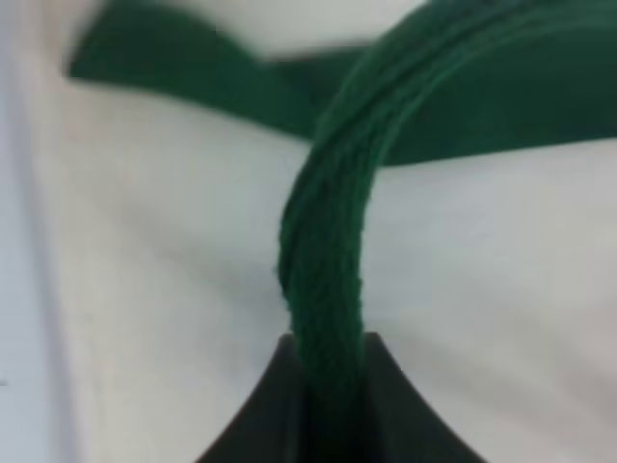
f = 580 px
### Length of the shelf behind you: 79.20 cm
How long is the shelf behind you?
The shelf behind me is 79.20 cm long.

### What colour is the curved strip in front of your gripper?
The curved strip is dark green.

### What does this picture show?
It shows a dark green strip of soft-looking material curving over a pale surface, with dark gripper fingers at the bottom edge.

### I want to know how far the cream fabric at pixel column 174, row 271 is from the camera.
211 mm

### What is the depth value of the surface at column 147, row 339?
217 mm

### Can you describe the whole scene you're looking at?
A dark green, fabric-like strip curves up from the bottom of the view and off towards the upper right, with more green material lying behind it. Beneath is a pale, cream-coloured surface with soft shading, and a bluish-grey band runs along the left side. Dark shapes that look like gripper fingers show at the bottom, and the image is rather blurry.

